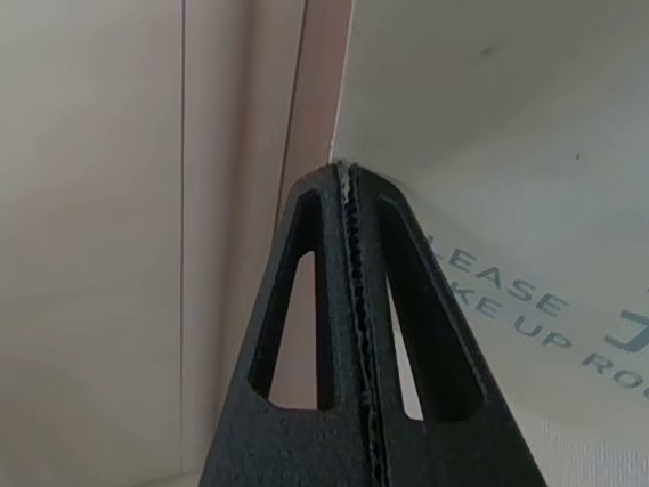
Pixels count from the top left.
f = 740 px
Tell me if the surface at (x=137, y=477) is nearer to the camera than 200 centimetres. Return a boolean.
True
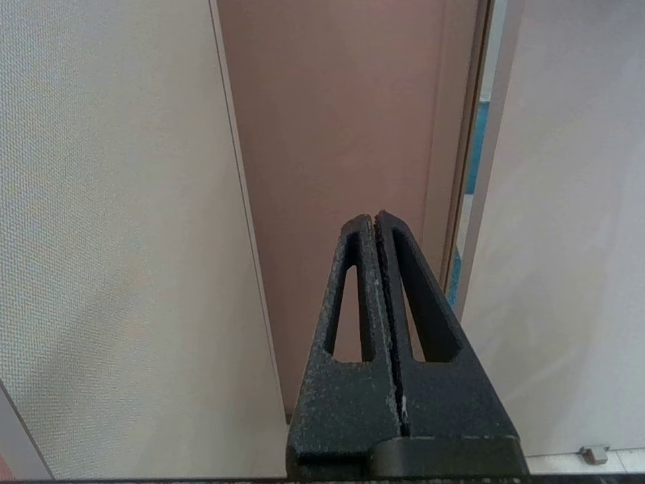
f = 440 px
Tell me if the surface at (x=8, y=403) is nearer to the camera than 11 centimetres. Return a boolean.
False
